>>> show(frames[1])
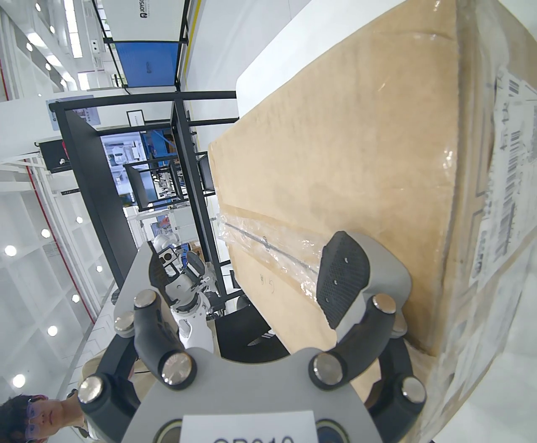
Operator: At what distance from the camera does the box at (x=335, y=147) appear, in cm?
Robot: 9.1 centimeters
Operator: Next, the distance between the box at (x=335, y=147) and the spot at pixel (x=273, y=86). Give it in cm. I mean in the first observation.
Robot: 40.1 centimeters
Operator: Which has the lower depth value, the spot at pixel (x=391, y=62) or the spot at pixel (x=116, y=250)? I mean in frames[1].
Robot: the spot at pixel (x=391, y=62)
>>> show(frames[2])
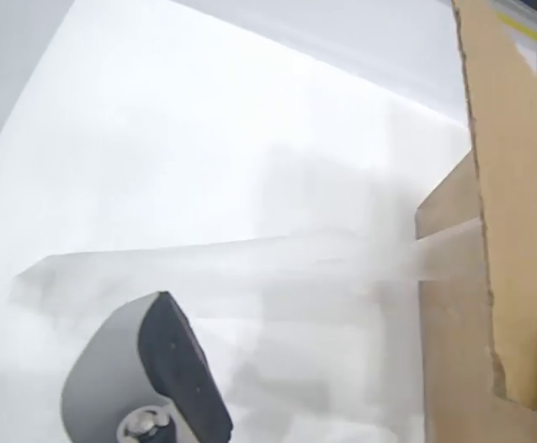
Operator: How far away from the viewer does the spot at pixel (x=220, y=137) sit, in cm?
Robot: 37.8 centimeters
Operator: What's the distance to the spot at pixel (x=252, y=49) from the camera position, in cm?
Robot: 44.1 centimeters
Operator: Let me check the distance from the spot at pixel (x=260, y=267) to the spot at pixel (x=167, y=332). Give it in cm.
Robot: 21.4 centimeters
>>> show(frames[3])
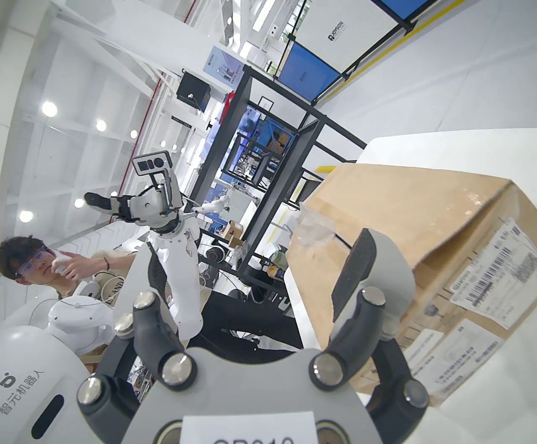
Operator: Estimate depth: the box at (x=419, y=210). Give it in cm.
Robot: 19.2 centimeters
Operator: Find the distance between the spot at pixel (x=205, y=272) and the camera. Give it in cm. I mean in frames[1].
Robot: 42.3 centimeters
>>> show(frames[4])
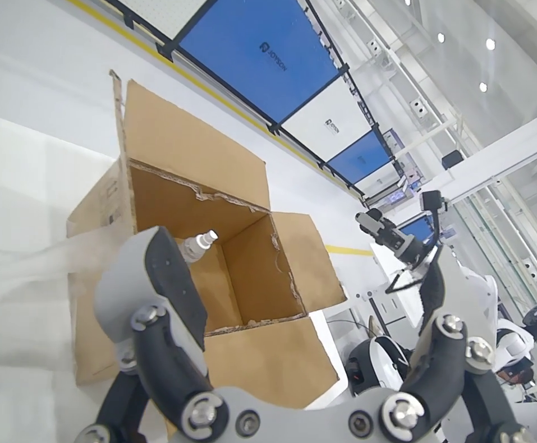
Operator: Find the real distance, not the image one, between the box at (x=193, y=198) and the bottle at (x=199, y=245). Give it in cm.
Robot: 8.2 centimeters
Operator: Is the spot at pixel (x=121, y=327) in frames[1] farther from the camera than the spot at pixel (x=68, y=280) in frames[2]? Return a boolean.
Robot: false
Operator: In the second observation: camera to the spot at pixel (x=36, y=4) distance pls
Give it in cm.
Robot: 129.7 centimeters
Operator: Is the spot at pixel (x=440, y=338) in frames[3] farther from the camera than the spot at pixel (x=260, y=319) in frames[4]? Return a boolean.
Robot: false
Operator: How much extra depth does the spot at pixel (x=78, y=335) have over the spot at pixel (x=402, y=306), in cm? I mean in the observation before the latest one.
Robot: 36.6 centimeters
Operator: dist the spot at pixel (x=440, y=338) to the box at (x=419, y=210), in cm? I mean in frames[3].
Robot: 12.6 centimeters
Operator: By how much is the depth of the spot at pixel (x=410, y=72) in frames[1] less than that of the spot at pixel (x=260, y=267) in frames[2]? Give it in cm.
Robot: 25.7 centimeters
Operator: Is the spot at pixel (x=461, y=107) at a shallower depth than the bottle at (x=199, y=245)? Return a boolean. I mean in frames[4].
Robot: false
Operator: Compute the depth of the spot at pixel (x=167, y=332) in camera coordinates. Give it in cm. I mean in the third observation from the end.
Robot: 10.8 centimeters
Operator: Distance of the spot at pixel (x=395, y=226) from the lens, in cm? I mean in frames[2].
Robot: 37.5 centimeters
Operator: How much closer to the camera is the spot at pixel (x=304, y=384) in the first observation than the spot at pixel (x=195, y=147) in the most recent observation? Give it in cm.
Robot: 40.7 centimeters
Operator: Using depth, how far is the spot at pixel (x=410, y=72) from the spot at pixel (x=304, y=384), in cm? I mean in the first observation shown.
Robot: 10.2 centimeters
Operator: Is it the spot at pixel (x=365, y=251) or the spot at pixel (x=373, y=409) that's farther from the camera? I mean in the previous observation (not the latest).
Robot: the spot at pixel (x=365, y=251)
